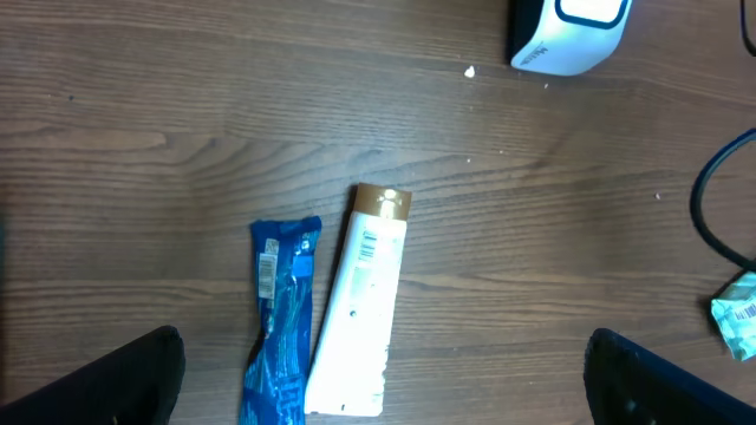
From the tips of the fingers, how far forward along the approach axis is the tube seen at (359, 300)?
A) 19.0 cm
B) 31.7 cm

A

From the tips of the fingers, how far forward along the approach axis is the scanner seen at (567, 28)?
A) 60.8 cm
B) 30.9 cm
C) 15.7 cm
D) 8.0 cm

B

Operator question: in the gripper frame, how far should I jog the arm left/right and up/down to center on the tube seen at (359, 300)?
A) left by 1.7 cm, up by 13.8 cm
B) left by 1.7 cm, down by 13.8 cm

B

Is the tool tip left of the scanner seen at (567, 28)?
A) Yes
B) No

A

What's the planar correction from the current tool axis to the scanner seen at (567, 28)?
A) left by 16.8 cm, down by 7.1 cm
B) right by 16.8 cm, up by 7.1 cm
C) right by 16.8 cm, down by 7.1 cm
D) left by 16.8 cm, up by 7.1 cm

B

